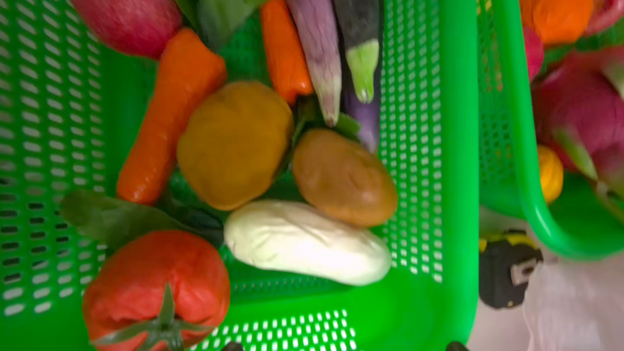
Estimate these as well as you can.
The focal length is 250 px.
### From the viewpoint of the camera, is the brown potato located at (345, 182) to the right or left of the carrot located at (192, 70)?
1: left 2: right
2: right

### In the robot's view, is the brown potato located at (345, 182) narrower than 0.03 m?
1: No 2: Yes
1: No

### Which vertical direction in the frame gets the brown potato located at (345, 182) over to the carrot located at (192, 70)?
1: down 2: up
2: up

